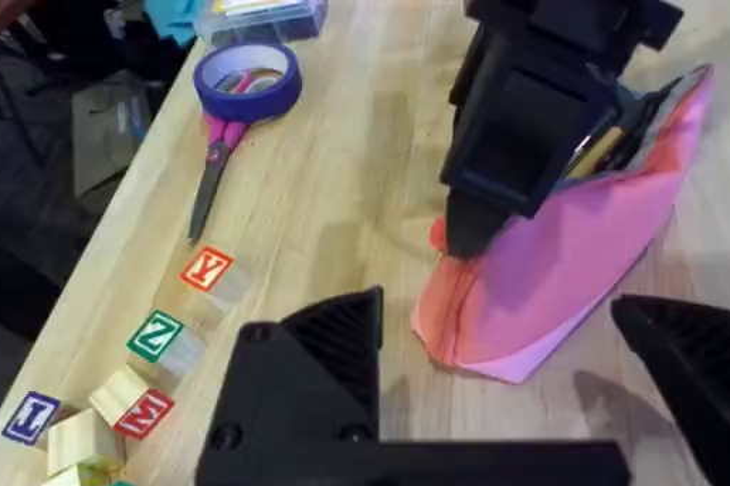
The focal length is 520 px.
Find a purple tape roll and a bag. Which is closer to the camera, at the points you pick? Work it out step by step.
Purple tape roll: at (248, 80), depth: about 51.1 cm
Bag: at (571, 269), depth: about 27.2 cm
Depths: 27.2 < 51.1
Closer to the camera: bag
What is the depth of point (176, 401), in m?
0.337
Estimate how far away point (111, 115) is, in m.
1.957
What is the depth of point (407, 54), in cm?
49.4
